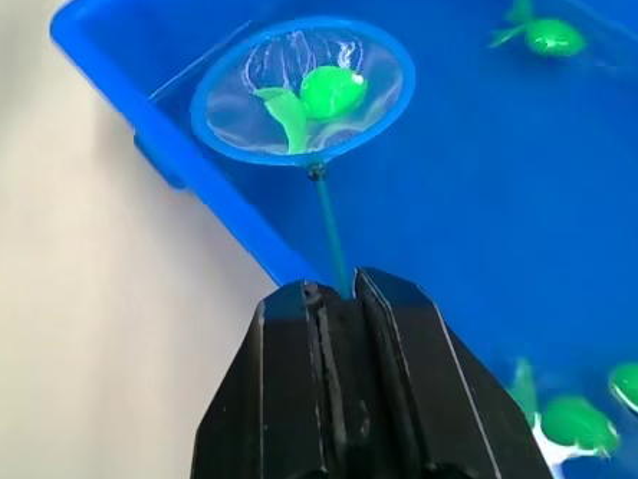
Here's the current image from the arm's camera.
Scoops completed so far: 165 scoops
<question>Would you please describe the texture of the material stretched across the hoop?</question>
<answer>It is a fine, see-through mesh with some wrinkles.</answer>
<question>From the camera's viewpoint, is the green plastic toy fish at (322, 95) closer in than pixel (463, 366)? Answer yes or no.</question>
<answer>no</answer>
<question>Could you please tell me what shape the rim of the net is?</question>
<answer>Round, like a hoop.</answer>
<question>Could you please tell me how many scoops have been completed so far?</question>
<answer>165 scoops</answer>
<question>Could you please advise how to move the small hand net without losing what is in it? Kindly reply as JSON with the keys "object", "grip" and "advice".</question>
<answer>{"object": "small hand net", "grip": "hold it firmly by the handle", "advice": "keep the hoop level and move slowly so the toy does not slide out"}</answer>
